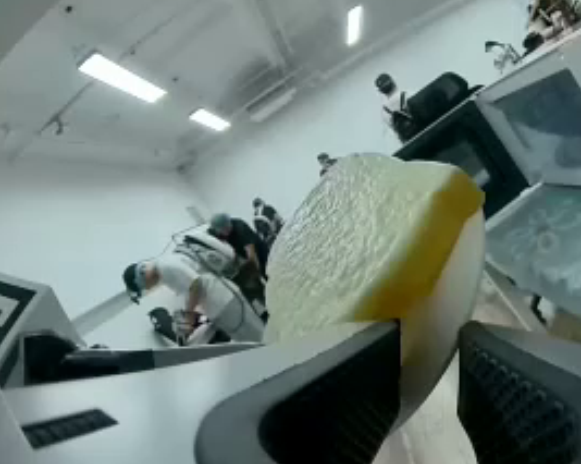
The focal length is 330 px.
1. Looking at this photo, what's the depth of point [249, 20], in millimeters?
3762 millimeters.
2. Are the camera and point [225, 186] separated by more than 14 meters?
No.
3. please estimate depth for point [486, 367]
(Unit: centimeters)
8.0 centimeters.
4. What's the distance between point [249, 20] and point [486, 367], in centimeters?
454.8 centimeters.
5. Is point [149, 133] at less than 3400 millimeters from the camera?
No.
